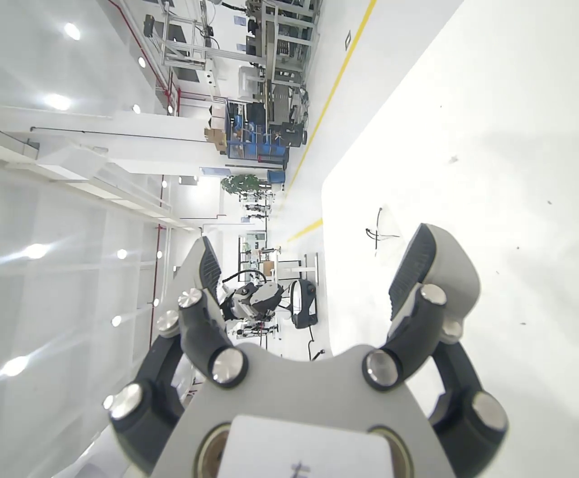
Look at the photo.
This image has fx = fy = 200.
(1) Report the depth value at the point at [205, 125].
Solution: Maybe 4.93 metres.
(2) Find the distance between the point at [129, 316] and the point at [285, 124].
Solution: I get 5.82 metres.
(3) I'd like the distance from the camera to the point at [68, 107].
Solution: Depth: 3.61 metres.
